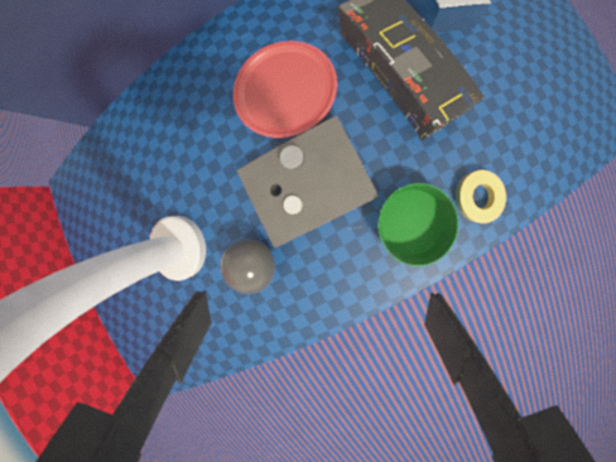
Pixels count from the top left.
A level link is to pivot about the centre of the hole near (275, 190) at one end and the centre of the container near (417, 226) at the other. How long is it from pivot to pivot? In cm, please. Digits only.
16.7
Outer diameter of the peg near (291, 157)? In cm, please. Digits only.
2.6
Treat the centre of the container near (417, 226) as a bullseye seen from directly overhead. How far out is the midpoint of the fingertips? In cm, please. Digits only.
8.6
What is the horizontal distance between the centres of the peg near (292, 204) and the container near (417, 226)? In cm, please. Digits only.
14.3
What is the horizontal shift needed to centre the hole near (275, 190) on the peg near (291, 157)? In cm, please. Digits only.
4.3
